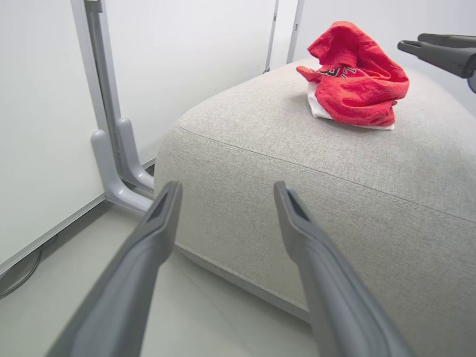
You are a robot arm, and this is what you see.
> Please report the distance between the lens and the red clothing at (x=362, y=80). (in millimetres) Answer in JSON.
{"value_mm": 304}
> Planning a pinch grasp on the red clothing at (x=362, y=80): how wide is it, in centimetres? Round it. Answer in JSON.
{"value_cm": 15}
